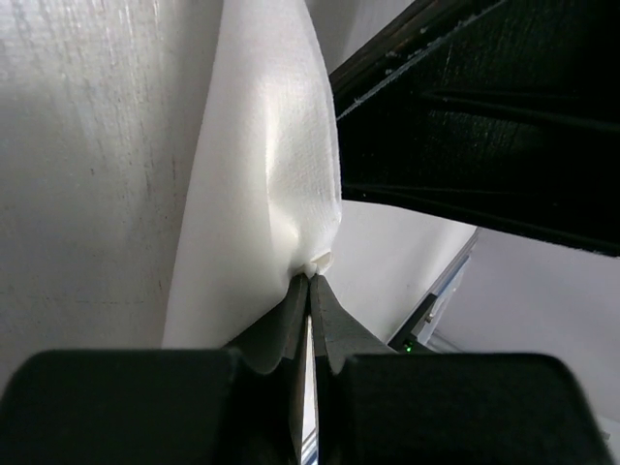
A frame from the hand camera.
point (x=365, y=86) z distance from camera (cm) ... 8
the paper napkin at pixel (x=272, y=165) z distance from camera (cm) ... 10
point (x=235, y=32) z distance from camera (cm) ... 8
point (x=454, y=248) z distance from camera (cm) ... 49
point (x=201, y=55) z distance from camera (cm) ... 8
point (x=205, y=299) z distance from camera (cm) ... 11
